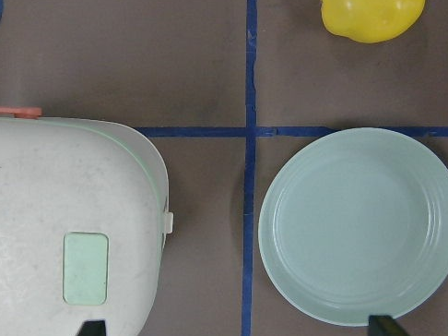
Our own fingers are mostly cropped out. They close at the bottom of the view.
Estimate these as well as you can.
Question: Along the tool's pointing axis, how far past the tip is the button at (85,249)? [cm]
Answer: Approximately 9.5 cm.

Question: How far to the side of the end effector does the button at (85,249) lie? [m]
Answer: 0.082 m to the left, roughly.

